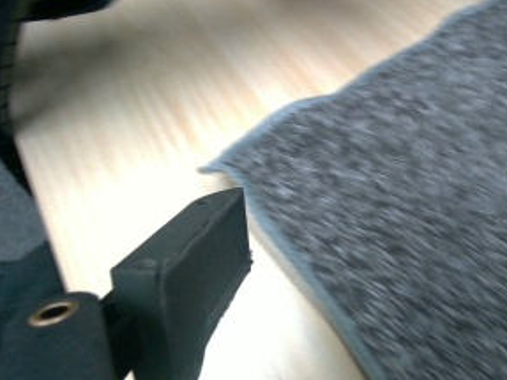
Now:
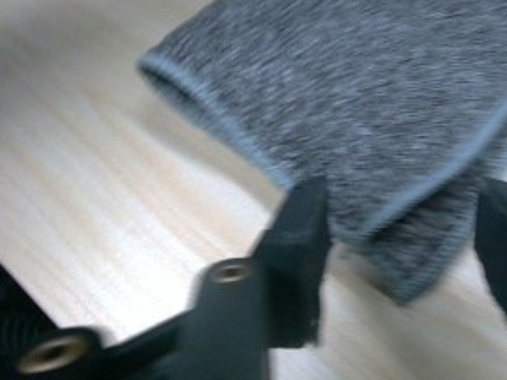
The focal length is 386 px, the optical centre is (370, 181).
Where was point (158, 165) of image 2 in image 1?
[298, 362]
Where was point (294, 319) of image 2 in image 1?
on the gripper
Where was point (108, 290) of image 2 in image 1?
out of view
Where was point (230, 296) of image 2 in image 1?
on the gripper
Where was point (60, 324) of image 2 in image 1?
out of view
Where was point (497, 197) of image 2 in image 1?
on the gripper
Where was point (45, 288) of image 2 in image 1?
out of view
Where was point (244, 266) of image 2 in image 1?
on the gripper
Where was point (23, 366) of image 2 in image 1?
on the gripper
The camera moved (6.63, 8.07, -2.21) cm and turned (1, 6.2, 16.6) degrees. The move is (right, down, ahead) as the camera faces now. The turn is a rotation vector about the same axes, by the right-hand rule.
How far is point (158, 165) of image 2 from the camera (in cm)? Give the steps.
In image 1: (298, 362)
Lens distortion: small
Without the rotation = (298, 362) rotated by (-1, -6.2, -16.6) degrees = (311, 393)
Shift in y = 393 − 165 = 228 px
Pixels from centre = 393 − 181 = 212 px
Depth = (focal length × move down − pixels from centre × move ahead) / shift = (386 × 8.07 − 212 × (-2.21)) / 228 = (3115.02 − (-468.52)) / 228 = 3583.54 / 228 = 15.7 cm
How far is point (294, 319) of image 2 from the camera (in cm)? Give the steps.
In image 1: it moves with the camera, so can't triangulate
Estimated depth ≈ 7.2 cm
